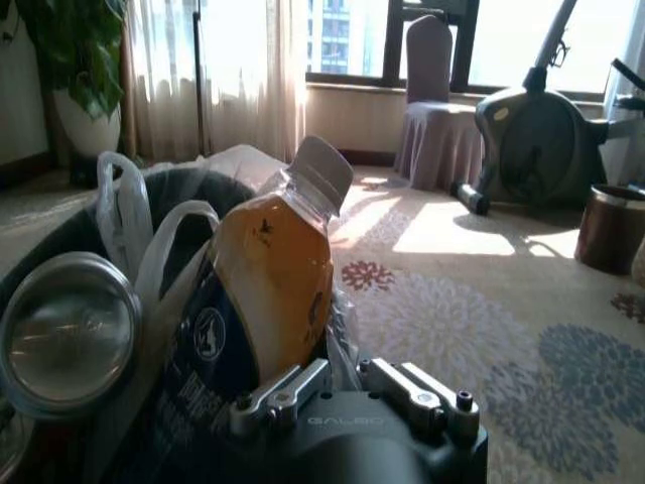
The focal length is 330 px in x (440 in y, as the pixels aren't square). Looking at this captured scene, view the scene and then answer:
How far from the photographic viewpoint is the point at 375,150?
109.05 inches

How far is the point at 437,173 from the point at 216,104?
1.706 metres

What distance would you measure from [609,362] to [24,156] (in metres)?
2.939

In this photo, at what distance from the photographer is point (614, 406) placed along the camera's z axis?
823 millimetres

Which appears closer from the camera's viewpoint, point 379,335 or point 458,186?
point 379,335

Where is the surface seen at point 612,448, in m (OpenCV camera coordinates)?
(0.640, 0.335, 0.730)

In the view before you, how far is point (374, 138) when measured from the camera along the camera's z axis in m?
2.743

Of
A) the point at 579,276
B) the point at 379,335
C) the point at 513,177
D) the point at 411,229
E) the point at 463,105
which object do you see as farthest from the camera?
the point at 463,105

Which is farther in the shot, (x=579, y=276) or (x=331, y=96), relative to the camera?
(x=331, y=96)

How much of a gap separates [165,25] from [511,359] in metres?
2.690

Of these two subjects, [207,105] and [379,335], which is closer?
[379,335]

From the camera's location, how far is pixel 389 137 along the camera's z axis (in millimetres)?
2747

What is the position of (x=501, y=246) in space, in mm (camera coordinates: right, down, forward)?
(849, -6, 1581)

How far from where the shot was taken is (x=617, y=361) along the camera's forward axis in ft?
3.141

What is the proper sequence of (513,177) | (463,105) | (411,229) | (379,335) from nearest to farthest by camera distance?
(379,335)
(411,229)
(513,177)
(463,105)

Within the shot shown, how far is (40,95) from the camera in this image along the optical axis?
2097 millimetres

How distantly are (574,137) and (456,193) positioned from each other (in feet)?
2.322

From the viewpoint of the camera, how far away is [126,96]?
2.345 metres

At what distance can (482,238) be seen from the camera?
64.73 inches

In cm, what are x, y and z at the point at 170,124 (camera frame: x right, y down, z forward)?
(-121.7, -72.8, 257.0)

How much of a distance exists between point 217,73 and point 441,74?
5.673 feet

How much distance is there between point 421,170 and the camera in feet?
7.413

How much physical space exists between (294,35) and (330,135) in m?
0.621
